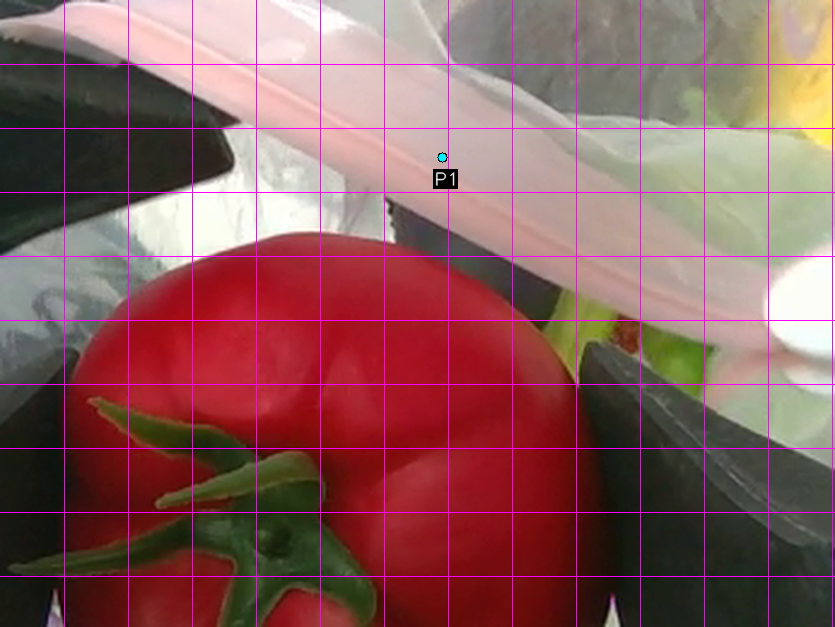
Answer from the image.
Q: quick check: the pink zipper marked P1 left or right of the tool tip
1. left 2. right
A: 2
